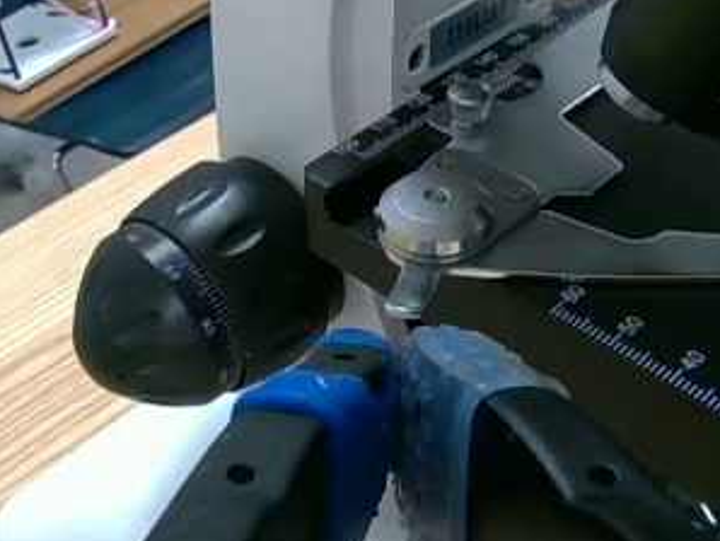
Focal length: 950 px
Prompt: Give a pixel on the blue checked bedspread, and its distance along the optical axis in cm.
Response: I don't see the blue checked bedspread anywhere in the frame.

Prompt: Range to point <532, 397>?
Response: 10.2 cm

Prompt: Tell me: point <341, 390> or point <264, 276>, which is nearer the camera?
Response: point <341, 390>

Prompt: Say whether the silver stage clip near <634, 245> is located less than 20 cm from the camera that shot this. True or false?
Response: true

